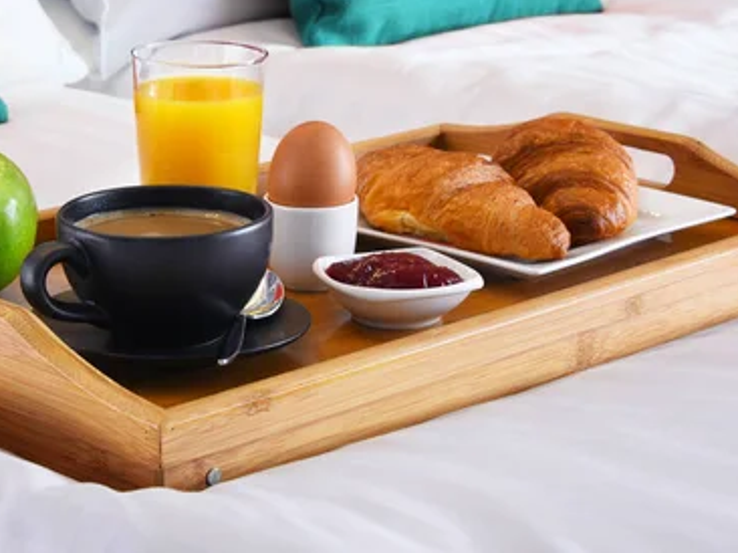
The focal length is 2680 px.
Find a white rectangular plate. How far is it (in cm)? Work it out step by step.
Position in the image: (644, 229)
Edge pixels: (361, 233), (732, 212)
Size in pixels = √((732 − 361)² + (233 − 212)²) = 372 px
Real size ≈ 20.7 cm
Depth = focal length × real size / size in pixels = 2680 × 20.7 / 372 = 149.1 cm
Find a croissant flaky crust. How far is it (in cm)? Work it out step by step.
Position in the image: (456, 202)
Edge pixels: (357, 170), (569, 241)
Size in pixels = √((569 − 357)² + (241 − 170)²) = 224 px
Real size ≈ 11.9 cm
Depth = focal length × real size / size in pixels = 2680 × 11.9 / 224 = 142.4 cm
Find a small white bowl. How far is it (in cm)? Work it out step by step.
Position in the image: (400, 297)
Edge pixels: (329, 291), (480, 287)
Size in pixels = √((480 − 329)² + (291 − 287)²) = 151 px
Real size ≈ 7.4 cm
Depth = focal length × real size / size in pixels = 2680 × 7.4 / 151 = 131.3 cm
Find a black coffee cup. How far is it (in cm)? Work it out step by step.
Position in the image: (154, 267)
Edge pixels: (23, 279), (267, 257)
Size in pixels = √((267 − 23)² + (279 − 257)²) = 245 px
Real size ≈ 11.3 cm
Depth = focal length × real size / size in pixels = 2680 × 11.3 / 245 = 123.6 cm
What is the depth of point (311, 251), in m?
1.380
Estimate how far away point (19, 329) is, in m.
1.204
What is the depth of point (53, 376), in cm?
119.0
